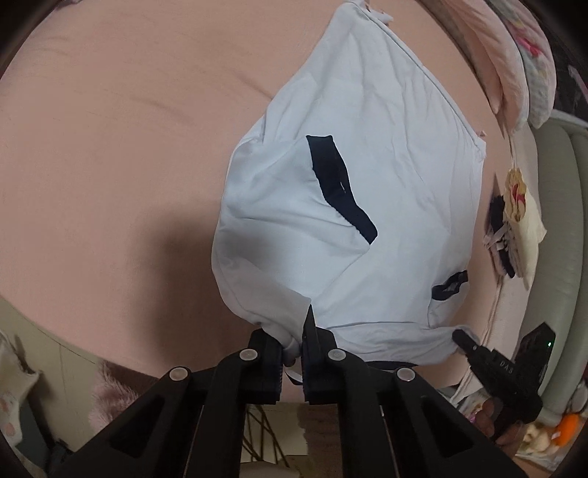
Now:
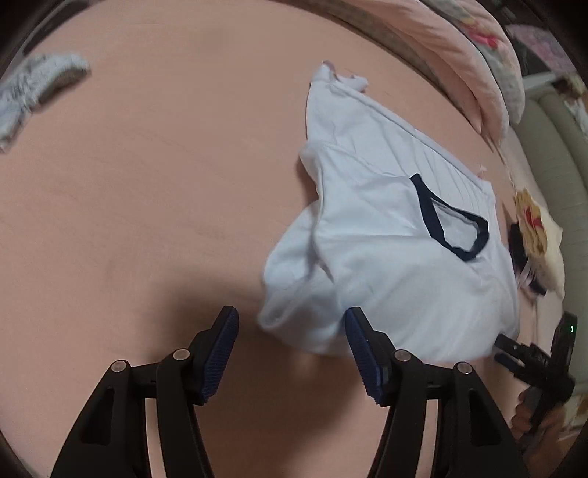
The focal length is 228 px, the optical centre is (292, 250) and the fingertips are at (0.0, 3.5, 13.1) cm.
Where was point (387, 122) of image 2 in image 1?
[397, 47]
